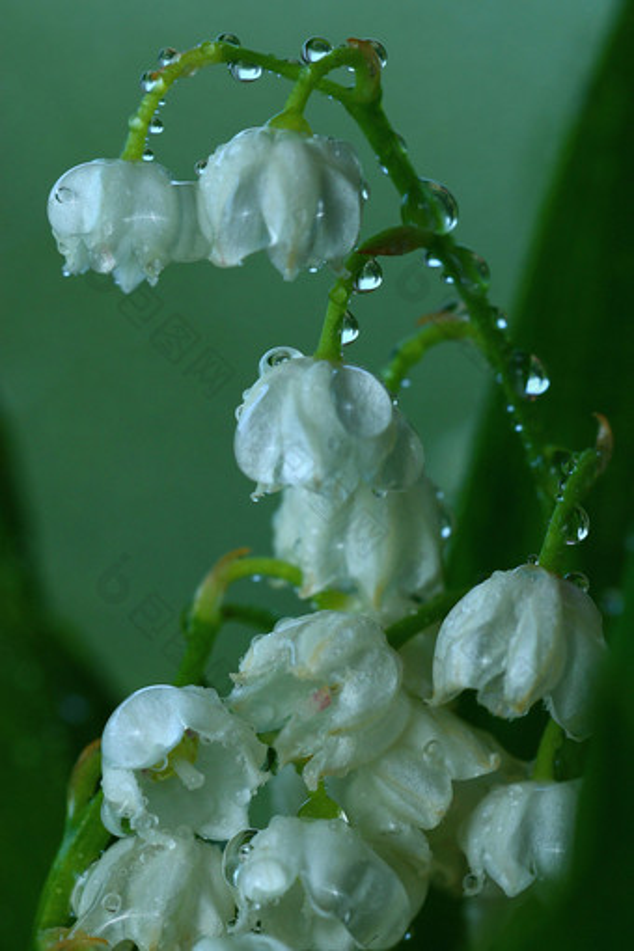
> What's the as-the-crow-flies distance from the flower cluster at (213, 209) to the white bell-shaped flower at (323, 429)? Reply in plain English.
Estimated: 1.1 cm.
> Depth of the small green stem branch at (263, 62) from the viewer? Reply in plain English.
That's 9.8 cm.
> For this image, determine the depth of the flower cluster at (213, 209). Reply in plain English.
I'd estimate 9.7 cm.
> The white bell-shaped flower at (323, 429) — depth? Reply in plain English.
Approximately 9.8 cm.
